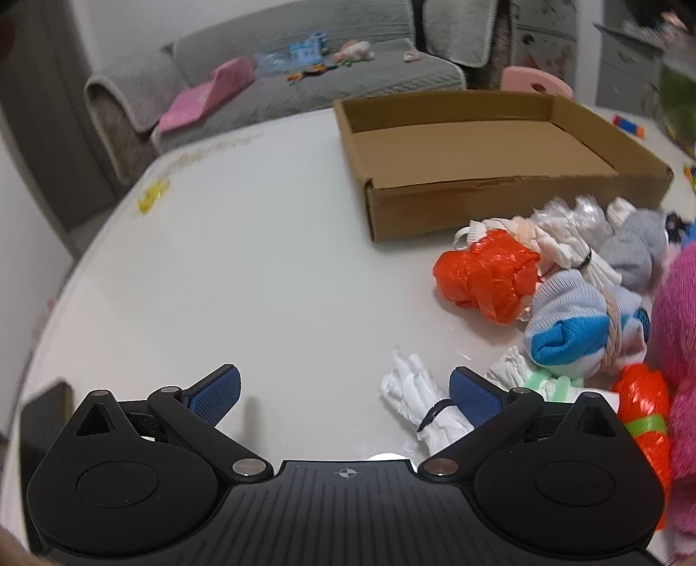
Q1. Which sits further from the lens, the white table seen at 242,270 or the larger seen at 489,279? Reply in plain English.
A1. Comparing the white table seen at 242,270 and the larger seen at 489,279, the more distant object is the white table.

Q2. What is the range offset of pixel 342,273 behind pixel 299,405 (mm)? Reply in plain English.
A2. The difference in camera distance, pixel 342,273 minus pixel 299,405, is 58mm.

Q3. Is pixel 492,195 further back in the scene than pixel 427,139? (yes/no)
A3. No.

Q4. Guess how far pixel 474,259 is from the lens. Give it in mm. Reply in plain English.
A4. In this image, the depth of pixel 474,259 is roughly 164mm.

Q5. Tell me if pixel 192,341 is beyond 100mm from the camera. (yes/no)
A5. Yes.

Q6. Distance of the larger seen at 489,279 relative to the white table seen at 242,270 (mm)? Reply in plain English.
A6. The real-world distance between the white table seen at 242,270 and the larger seen at 489,279 is approximately 173mm.

